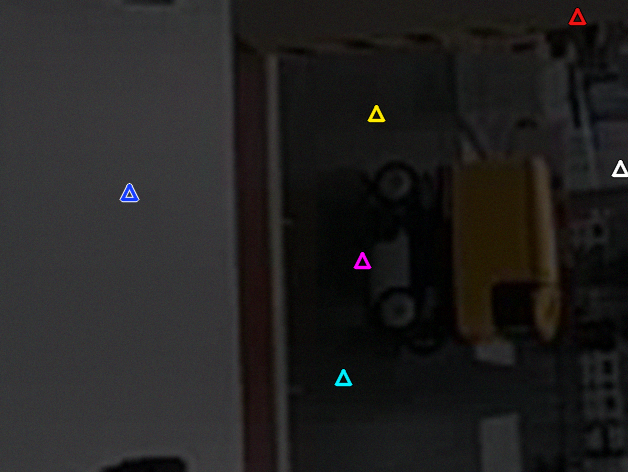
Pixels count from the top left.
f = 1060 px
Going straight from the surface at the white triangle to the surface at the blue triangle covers 11.2 m.
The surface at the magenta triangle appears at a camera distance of 4.4 m.
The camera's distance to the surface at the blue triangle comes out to 0.6 m.
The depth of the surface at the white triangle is 11.2 m.
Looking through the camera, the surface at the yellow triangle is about 4.8 m away.
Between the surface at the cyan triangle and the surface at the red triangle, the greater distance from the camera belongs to the surface at the cyan triangle.
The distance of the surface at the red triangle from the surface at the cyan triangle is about 1.7 m.
